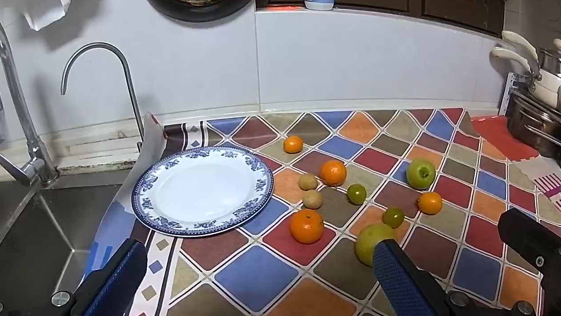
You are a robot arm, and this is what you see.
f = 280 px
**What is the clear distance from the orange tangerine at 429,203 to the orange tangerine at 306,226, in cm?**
15cm.

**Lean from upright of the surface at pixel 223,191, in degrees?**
88 degrees.

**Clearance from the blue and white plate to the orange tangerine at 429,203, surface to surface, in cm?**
21cm.

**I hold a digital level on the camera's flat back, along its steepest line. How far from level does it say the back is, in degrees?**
58 degrees.

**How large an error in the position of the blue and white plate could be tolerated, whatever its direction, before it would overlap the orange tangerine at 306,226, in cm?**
6cm.

